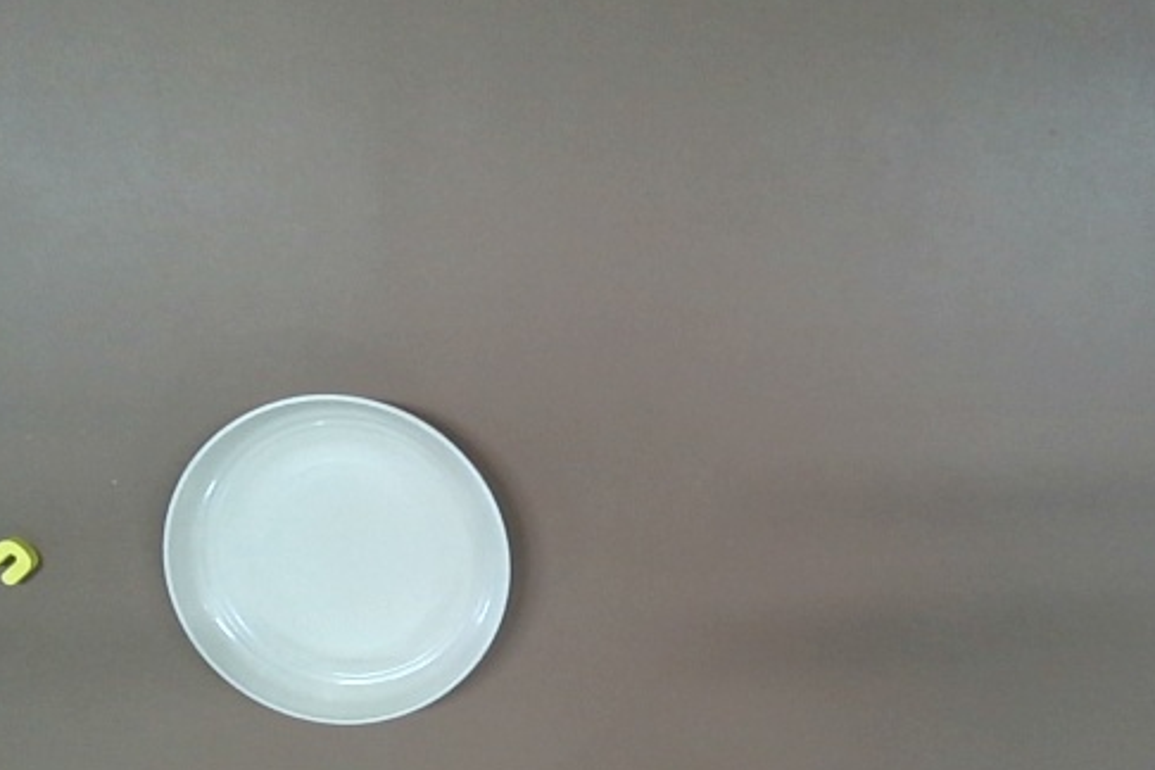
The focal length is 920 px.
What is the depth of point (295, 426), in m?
0.53
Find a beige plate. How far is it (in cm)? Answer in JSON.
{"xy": [341, 559], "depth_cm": 55.1}
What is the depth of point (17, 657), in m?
0.56
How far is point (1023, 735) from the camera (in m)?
0.60
